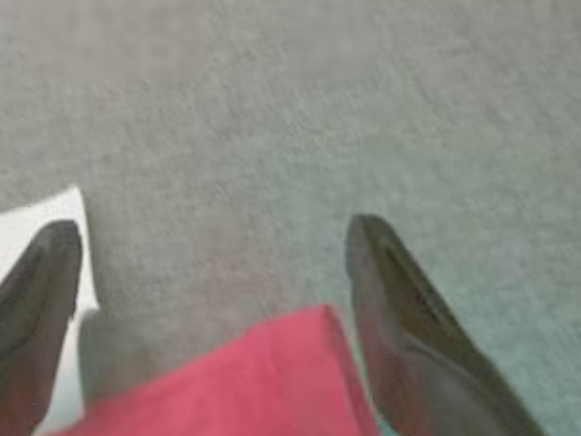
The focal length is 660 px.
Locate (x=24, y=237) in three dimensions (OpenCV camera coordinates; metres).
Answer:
(-0.061, 0.005, 0.146)

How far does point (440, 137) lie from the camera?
16.6 centimetres

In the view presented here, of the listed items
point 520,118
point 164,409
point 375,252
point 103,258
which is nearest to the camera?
point 375,252

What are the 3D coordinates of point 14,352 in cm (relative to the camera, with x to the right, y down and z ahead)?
(-3.3, 1.6, 7.6)

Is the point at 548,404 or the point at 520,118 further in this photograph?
the point at 520,118

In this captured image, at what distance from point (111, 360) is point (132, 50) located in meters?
0.086

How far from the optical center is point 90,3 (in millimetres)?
184

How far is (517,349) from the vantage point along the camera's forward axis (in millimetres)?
143

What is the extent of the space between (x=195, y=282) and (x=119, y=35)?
78 mm

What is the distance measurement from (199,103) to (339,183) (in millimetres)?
42

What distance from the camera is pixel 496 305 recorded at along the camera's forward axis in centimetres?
14.7

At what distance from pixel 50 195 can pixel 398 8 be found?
4.25 inches

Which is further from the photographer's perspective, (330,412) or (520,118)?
(520,118)

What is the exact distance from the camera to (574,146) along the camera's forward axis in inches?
6.56

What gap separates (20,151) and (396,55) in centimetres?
10.1

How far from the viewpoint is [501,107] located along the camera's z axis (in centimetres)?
17.1

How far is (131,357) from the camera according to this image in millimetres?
136

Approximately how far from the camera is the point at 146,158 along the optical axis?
0.159 metres

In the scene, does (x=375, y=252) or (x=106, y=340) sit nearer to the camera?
(x=375, y=252)

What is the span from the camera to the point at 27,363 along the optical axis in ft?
0.259

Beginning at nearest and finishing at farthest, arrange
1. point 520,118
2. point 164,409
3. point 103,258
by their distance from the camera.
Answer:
1. point 164,409
2. point 103,258
3. point 520,118

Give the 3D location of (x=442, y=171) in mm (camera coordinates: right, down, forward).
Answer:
(35, -11, 161)

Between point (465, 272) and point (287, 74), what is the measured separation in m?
0.067
